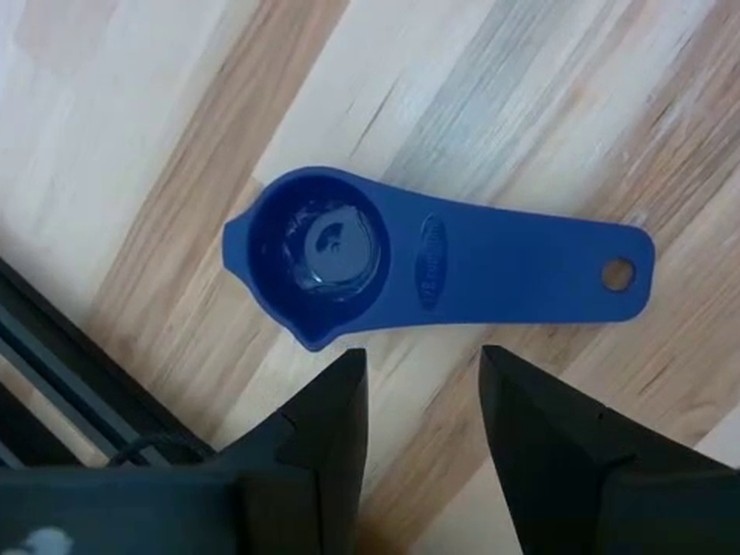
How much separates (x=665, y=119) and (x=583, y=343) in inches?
2.80

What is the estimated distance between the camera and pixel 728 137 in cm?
14.1

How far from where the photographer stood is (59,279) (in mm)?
224

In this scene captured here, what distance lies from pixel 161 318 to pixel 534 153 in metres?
0.159

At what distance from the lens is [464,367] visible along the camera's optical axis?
0.560 ft

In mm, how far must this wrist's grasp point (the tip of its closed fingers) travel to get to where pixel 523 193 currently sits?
79

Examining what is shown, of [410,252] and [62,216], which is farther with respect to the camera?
[62,216]

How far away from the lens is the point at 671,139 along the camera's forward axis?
0.145 meters

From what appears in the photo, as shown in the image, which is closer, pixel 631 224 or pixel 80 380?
pixel 631 224

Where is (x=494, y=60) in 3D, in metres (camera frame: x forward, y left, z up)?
(0.158, -0.039, 0.069)

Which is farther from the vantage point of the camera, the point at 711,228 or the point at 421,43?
the point at 421,43

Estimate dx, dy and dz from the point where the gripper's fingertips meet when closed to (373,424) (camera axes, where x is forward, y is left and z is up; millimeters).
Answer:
(74, 10, -34)

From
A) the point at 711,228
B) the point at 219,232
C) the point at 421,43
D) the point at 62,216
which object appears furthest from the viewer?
the point at 62,216

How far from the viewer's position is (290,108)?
0.595 feet

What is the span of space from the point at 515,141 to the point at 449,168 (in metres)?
0.023

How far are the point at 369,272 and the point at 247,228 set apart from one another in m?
0.043

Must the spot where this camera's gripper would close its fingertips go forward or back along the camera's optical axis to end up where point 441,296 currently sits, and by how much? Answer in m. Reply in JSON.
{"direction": "forward", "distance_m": 0.040}

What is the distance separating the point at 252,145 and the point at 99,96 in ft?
0.246

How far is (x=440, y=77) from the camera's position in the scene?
0.538 ft

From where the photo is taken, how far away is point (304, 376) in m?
0.190

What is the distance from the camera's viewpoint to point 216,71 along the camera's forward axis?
0.621 feet

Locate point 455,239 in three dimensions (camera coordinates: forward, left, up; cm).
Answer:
(14.7, -2.5, 1.1)

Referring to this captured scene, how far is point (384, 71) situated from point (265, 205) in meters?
0.061

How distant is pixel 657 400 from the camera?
153 millimetres

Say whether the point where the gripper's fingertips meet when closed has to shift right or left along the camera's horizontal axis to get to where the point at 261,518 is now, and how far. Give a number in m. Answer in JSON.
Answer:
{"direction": "left", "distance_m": 0.020}

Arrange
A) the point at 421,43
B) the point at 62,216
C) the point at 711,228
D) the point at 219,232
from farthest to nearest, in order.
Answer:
the point at 62,216 > the point at 219,232 > the point at 421,43 > the point at 711,228

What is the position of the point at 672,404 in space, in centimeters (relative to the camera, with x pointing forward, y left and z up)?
(15.2, -9.4, -3.9)
